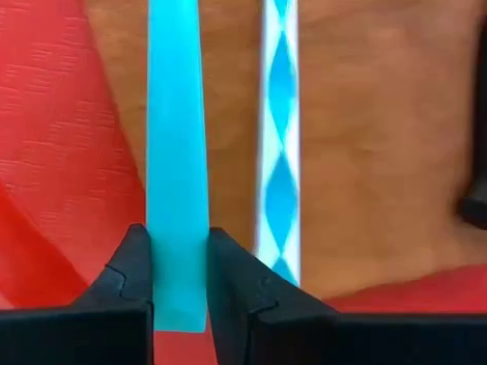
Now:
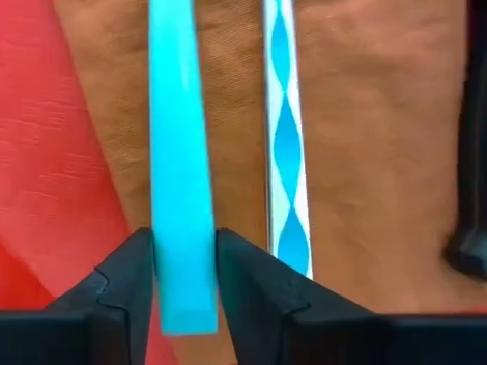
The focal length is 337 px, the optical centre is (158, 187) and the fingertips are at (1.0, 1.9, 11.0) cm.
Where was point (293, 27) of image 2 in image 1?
out of view
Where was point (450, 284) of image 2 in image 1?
[464, 238]
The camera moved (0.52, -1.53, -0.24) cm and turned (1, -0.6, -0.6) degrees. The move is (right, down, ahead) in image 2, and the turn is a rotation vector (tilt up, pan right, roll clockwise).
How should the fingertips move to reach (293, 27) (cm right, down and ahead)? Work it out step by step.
Same point in image 1: out of view, so can't triangulate
Estimated depth ≈ 9.8 cm
Right of the camera = (x − centre x) × depth ÷ focal length = (293 − 158) × 9.8 ÷ 337 = 3.9 cm
Down from the camera = (y − centre y) × depth ÷ focal length = (27 − 187) × 9.8 ÷ 337 = -4.7 cm
From the fingertips = (right, down, depth) − fingertips = (3.9, -4.7, 9.8) − (1.0, 1.9, 11.0) = (2.9, -6.6, -1.2) cm
Between the fingers? no
